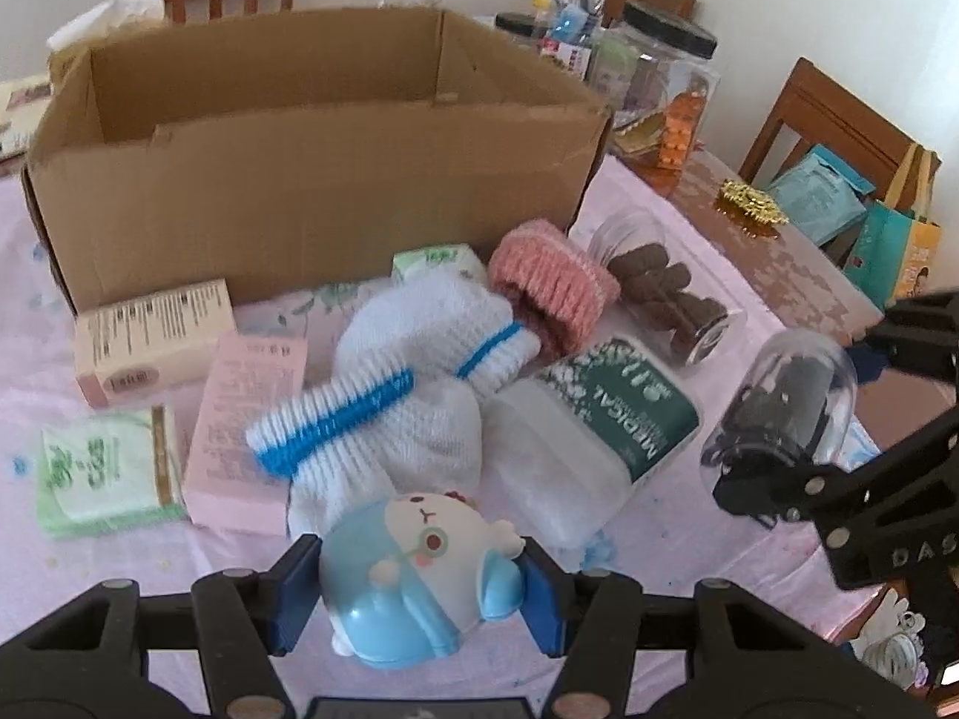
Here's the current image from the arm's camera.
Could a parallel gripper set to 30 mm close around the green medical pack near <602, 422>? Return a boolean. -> false
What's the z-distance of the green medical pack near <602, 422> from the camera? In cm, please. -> 20.1 cm
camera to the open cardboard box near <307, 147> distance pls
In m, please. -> 0.213 m
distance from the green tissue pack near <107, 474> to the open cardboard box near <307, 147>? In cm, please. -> 15.7 cm
